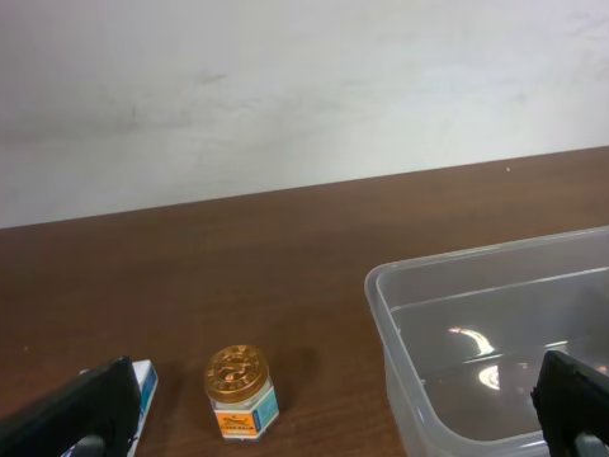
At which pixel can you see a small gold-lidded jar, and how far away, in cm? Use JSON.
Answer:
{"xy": [241, 390], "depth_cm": 25.0}

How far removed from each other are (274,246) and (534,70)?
469mm

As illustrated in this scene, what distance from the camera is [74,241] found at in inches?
21.76

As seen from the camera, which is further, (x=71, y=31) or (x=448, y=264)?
(x=71, y=31)

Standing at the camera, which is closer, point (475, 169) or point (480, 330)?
point (480, 330)

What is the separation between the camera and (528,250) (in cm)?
25.9

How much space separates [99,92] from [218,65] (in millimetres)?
154

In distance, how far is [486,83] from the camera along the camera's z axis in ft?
1.927

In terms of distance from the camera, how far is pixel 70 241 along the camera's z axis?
554 millimetres

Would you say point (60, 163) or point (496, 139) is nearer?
point (60, 163)

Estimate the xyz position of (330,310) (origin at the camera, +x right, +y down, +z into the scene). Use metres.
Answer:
(0.024, 0.075, 0.377)

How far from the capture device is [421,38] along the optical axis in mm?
552

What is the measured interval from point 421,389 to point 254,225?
15.28 inches

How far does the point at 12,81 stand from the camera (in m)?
0.533

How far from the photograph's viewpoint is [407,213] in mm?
522

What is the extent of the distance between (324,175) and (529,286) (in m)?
0.396

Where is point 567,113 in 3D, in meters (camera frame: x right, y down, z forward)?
(0.422, -0.184, 0.621)

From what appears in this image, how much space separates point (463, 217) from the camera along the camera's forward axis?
49.9 centimetres
